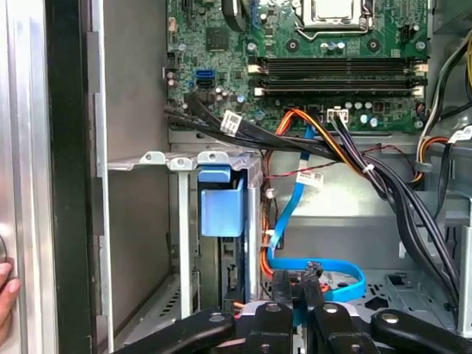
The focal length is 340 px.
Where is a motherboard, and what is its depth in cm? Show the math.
Position in the image: (312, 26)
Edges: (167, 33), (426, 36)
Size in pixels = sqrt((426 - 167)^2 + (36 - 33)^2) = 259 px
Actual size: about 24.1 cm
Distance = focal length * actual size / size in pixels = 340 * 24.1 / 259 = 31.6 cm
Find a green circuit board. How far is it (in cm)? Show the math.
Position in the image: (203, 43)
Edges: (168, 33), (426, 37)
Size in pixels = sqrt((426 - 168)^2 + (37 - 33)^2) = 258 px
Actual size: about 24.1 cm
Distance = focal length * actual size / size in pixels = 340 * 24.1 / 258 = 31.8 cm
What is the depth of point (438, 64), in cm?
32.1
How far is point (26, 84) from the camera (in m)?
0.353
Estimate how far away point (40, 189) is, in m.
0.360
